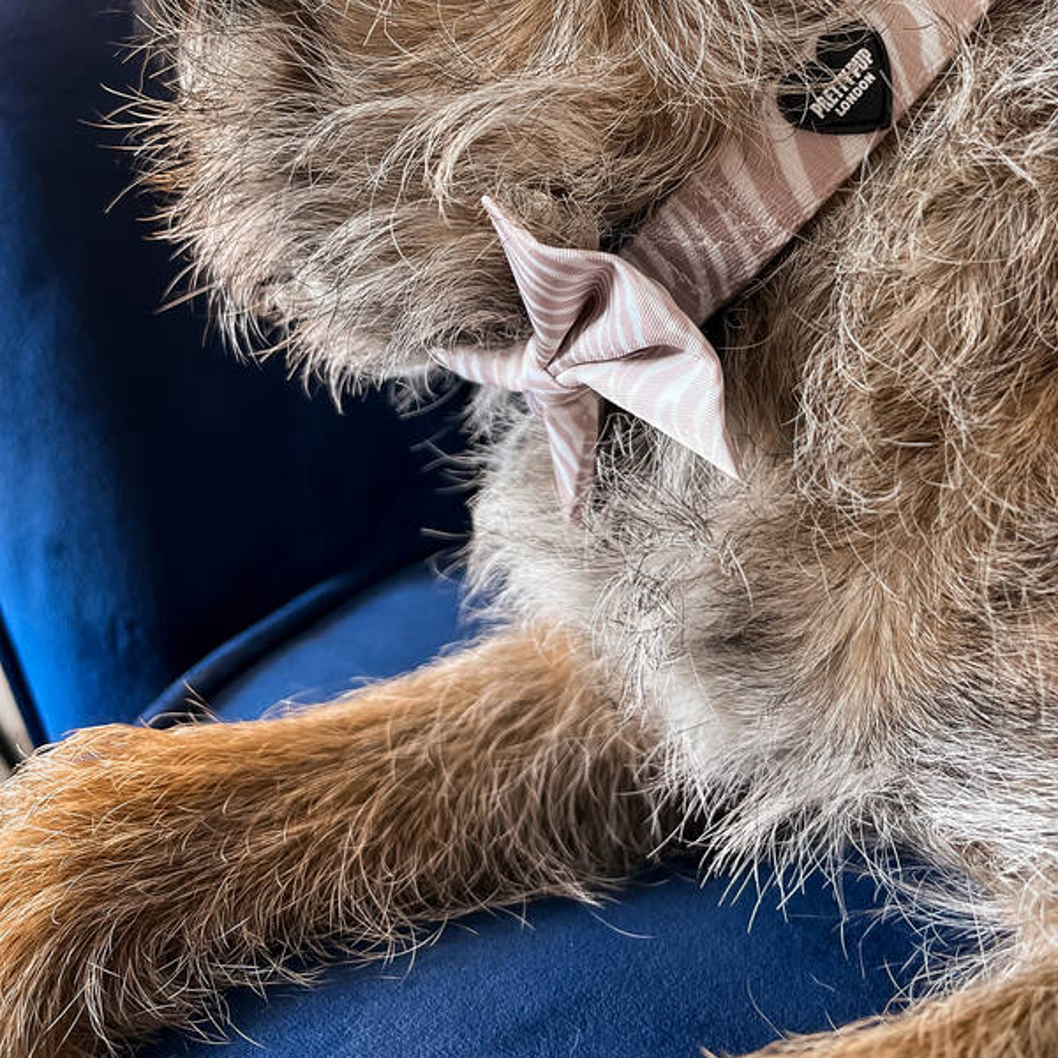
Query: Determine the physical width of the black brand label on collar. Use inches. Leave out the unit.
Result: 1.0
Query: Compute the depth of the black brand label on collar in camera coordinates. Use inches. Leave out the unit.
Result: 17.7
